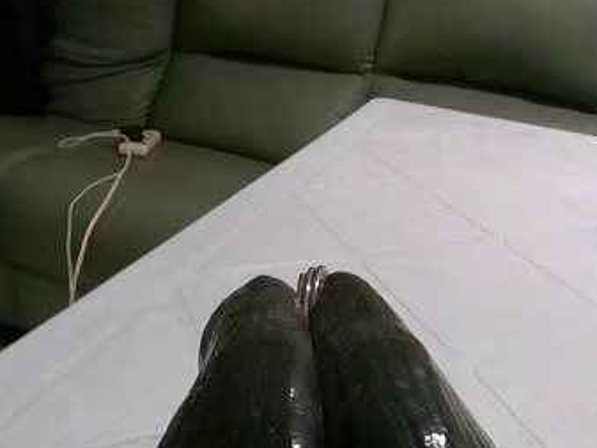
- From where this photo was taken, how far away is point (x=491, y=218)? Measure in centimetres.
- 51 cm.
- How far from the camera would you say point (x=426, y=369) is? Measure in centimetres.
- 7 cm.
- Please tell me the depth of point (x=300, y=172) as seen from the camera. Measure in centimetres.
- 55 cm.
